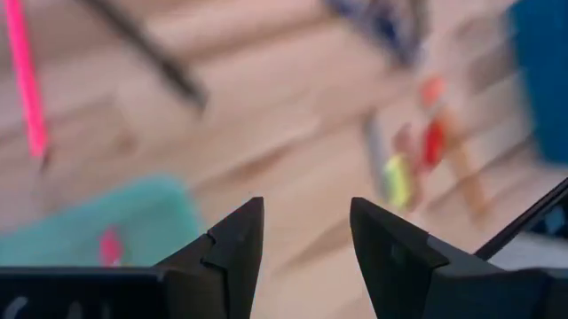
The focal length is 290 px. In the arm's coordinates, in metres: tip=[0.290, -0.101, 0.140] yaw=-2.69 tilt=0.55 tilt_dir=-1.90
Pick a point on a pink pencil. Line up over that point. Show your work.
Pink pencil: at (32, 115)
Spot straight below the gripper: (227, 189)
Error right in the image ≈ -0.138 m
Error up in the image ≈ 0.056 m
Image right, in the arm's axes = (cos(yaw), sin(yaw)) = (cos(-2.69), sin(-2.69)) = (-0.900, -0.436)
Image up, in the arm's axes = (-sin(yaw), cos(yaw)) = (0.436, -0.900)
Move = error right × image right + error up × image up = -0.138 × (-0.900, -0.436) + 0.056 × (0.436, -0.900) = (0.149, 0.010) m
Target = tip + move = (0.290, -0.101) + (0.149, 0.010) = (0.439, -0.091) m
Distance to move = √(0.149² + 0.010²) = 0.149 m
Lined up to begin with (within 0.02 m)? 0.149 ≥ 0.02, so no
